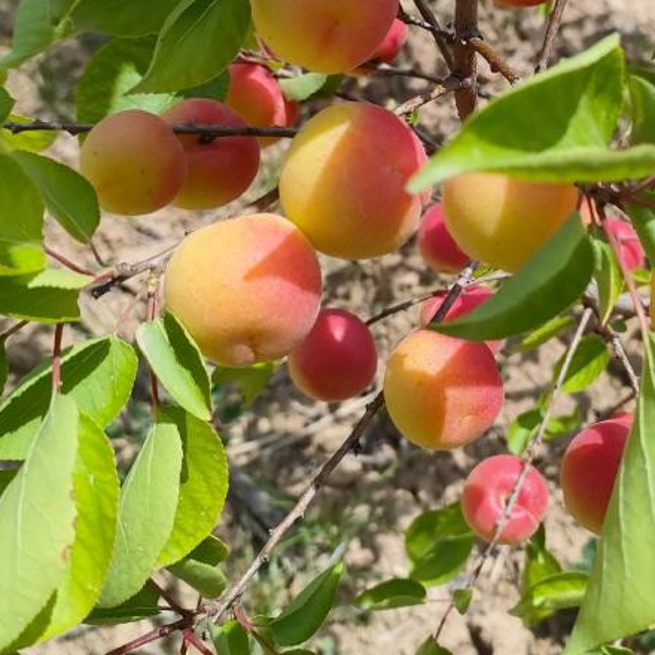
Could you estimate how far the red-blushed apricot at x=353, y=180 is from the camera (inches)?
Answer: The camera is 12.6in from the red-blushed apricot at x=353, y=180.
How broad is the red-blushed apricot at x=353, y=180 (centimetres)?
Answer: I'd estimate 3.5cm.
